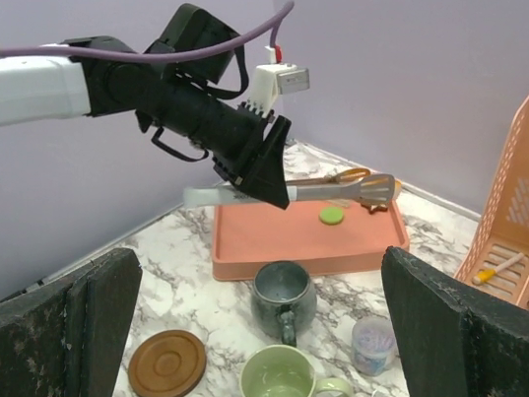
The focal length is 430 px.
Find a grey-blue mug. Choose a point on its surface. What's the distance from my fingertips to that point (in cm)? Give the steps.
Where the fingertips would meet: pixel (257, 256), depth ≈ 14.9 cm
Grey-blue mug: pixel (284, 297), depth ≈ 60.4 cm
Forward = object depth − fingertip depth = 60.4 − 14.9 = 45.5 cm
Right of the fingertips ≈ 2.1 cm
Down from the fingertips ≈ 11.5 cm
Distance = √(forward² + right² + down²) = √(45.5² + 2.1² + 11.5²) = 47.0 cm
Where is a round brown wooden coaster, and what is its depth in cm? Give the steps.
Position in the image: (167, 363)
Edge pixels: (138, 395), (196, 337)
Size in the image = √((196 − 138)² + (395 − 337)²) = 82 px
True size ≈ 10.8 cm
Distance = focal length × true size / size in the image = 430 × 10.8 / 82 = 56.6 cm
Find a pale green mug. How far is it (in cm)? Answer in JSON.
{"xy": [281, 386], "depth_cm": 54.0}
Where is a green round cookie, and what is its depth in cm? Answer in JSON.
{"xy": [333, 213], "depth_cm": 80.4}
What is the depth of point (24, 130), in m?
0.684
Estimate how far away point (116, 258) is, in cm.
13.0
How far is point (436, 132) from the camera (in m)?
0.788
